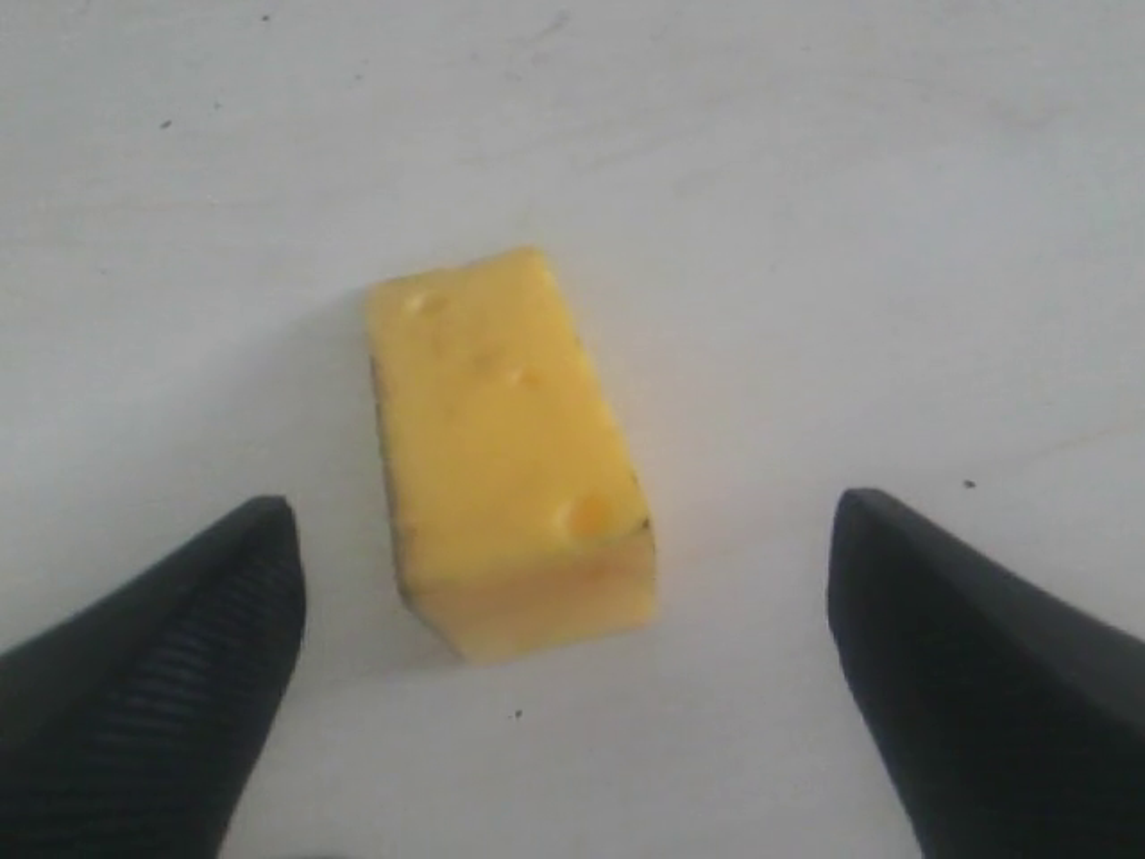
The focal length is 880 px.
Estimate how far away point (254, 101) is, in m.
0.173
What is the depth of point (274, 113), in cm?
17.2
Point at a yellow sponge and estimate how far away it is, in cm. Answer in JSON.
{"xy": [510, 457], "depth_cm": 12.1}
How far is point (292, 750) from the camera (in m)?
0.151
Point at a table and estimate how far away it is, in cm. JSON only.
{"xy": [841, 199], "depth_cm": 16.7}
